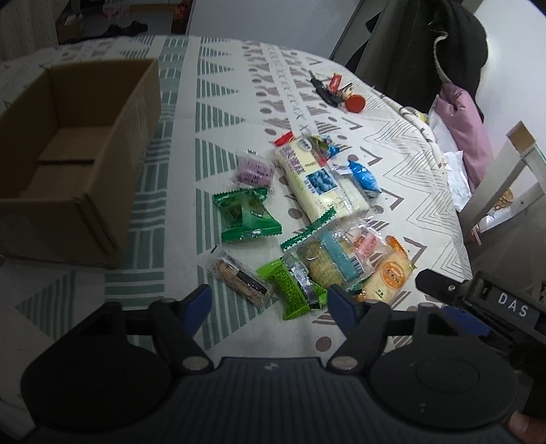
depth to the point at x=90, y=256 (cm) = 14.6
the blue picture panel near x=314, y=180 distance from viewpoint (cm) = 25.8
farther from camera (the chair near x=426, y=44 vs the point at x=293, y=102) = chair near x=426, y=44
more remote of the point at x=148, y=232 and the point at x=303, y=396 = point at x=148, y=232
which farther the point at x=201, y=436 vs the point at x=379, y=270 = point at x=379, y=270
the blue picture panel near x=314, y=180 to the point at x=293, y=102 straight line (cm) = 20.6
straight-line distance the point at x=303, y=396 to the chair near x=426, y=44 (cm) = 81.0
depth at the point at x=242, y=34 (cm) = 113.9
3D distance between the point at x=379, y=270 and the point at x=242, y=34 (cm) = 148.8
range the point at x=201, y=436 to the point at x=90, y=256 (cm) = 15.9
